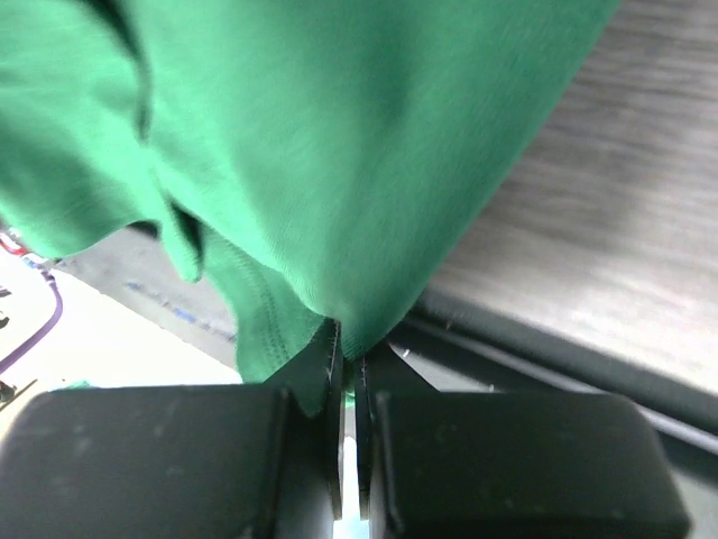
Q1. Is the green cloth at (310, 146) less than 1 in away from the gripper tips or not? Return JSON.
A1. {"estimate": false}

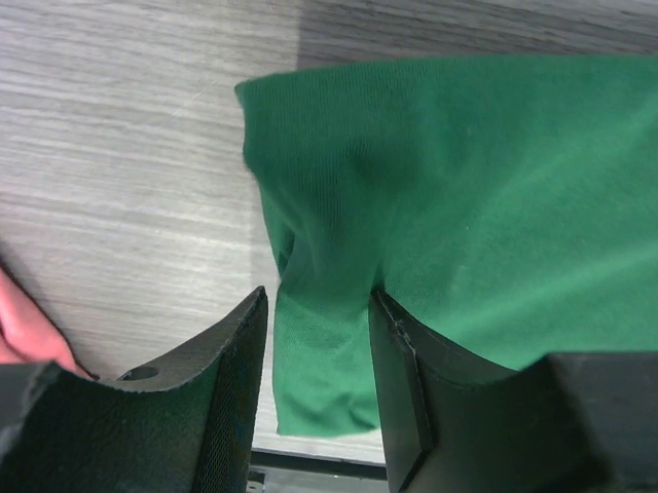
Q2. Is the green cloth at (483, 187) less than 1.4 in away from the gripper tips or not? Return JSON.
A2. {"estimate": false}

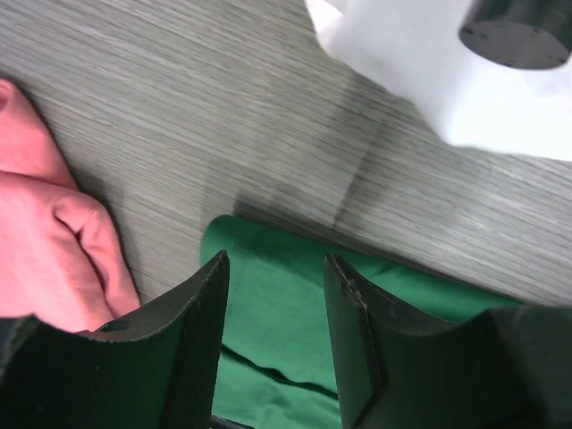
Q3. Is the green cloth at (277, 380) less than 10 in away from the gripper tips or not? Return JSON.
A3. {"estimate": true}

